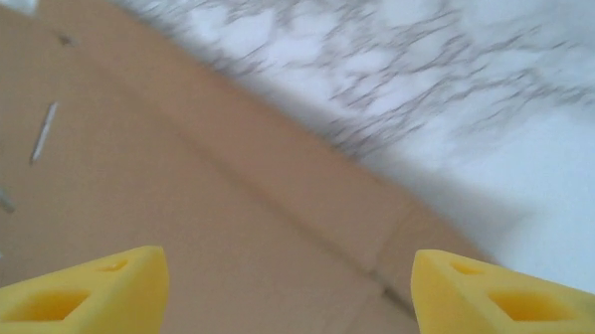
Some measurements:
Does the extended centerline of the gripper come within 50mm of the plain brown cardboard paper box at pixel (372,220)? Reply YES or NO.

NO.

What's the range from the camera to the plain brown cardboard paper box at pixel (372,220), in mm?

Approximately 194mm.

